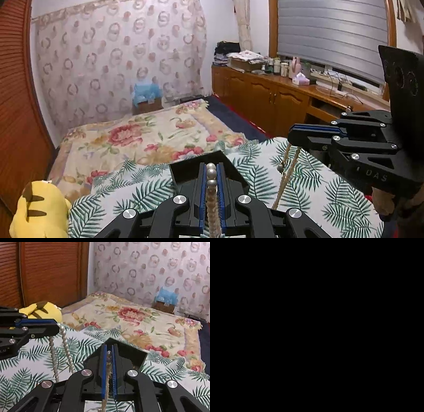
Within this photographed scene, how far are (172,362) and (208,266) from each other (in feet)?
5.830

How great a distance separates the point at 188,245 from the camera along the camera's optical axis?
4.337ft

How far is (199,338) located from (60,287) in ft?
4.706

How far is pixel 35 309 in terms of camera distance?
731mm

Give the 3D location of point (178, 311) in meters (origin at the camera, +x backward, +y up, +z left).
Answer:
(-1.885, 0.233, -1.231)

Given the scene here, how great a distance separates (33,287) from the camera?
87.8 centimetres

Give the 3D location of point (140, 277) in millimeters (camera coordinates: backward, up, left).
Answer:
(-1958, 813, -589)

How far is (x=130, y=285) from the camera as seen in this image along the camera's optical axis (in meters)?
2.092

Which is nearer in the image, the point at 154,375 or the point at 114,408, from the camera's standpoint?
the point at 114,408

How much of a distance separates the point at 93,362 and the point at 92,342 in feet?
1.182

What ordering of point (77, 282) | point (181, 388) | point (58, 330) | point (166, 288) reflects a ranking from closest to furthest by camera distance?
1. point (181, 388)
2. point (58, 330)
3. point (77, 282)
4. point (166, 288)

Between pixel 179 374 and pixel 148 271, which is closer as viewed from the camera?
pixel 179 374

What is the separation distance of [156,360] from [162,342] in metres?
0.242

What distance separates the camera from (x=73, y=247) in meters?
1.102

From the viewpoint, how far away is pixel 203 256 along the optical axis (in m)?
1.275

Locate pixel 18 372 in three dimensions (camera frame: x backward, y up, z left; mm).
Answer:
(-309, -144, 265)

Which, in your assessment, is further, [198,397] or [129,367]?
[198,397]

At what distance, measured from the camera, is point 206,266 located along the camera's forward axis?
4.310ft

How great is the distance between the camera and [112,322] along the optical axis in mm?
1111

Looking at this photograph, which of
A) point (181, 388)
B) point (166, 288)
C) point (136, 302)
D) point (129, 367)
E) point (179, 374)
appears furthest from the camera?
point (136, 302)

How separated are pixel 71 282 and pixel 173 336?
3.772 ft

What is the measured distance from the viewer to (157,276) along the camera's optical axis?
1.832 m

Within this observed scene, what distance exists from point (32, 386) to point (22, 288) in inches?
31.62
